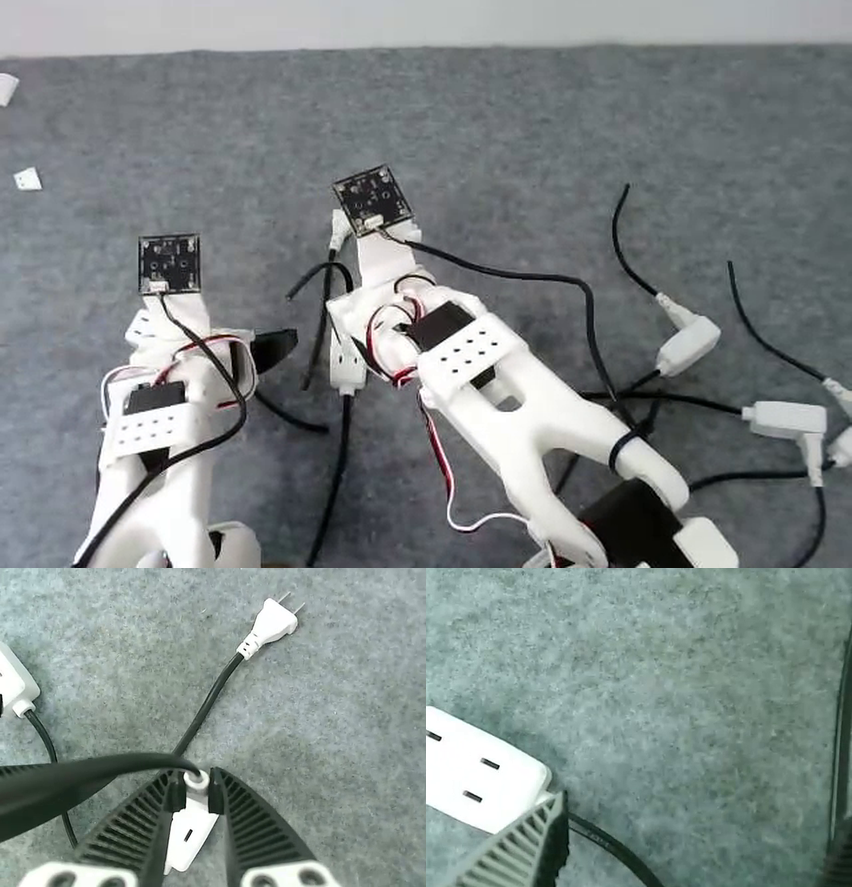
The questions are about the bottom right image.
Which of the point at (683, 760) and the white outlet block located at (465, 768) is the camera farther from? The point at (683, 760).
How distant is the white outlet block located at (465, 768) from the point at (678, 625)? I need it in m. 0.076 m.
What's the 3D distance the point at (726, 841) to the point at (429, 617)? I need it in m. 0.117 m.
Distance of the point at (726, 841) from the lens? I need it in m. 0.130 m.
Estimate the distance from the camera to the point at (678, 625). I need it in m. 0.131 m.
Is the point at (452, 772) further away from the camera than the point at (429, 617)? No.
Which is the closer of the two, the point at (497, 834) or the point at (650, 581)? The point at (497, 834).
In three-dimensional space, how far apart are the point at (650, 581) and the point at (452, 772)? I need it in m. 0.081 m.
